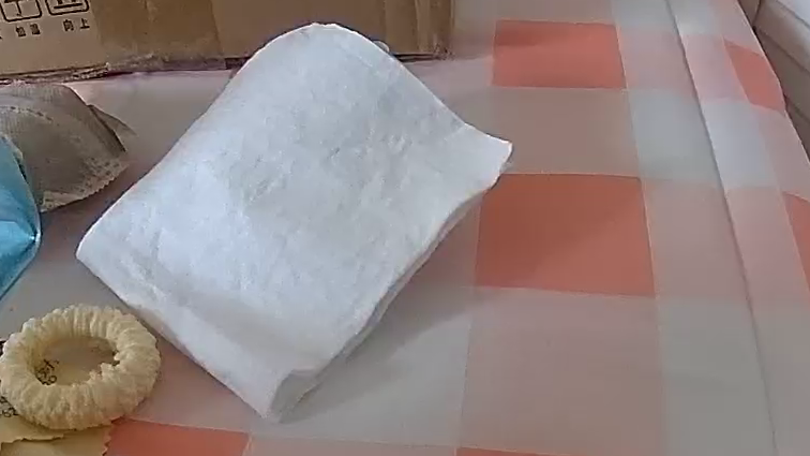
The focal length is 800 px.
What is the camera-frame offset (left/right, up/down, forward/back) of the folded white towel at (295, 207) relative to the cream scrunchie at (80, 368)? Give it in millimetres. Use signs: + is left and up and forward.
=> -62, 48, 15
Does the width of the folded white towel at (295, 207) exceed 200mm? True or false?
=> false
